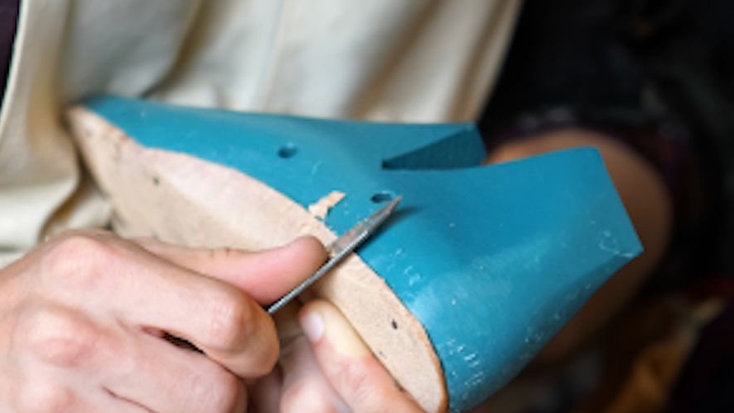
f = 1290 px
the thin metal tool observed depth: 17.1 inches
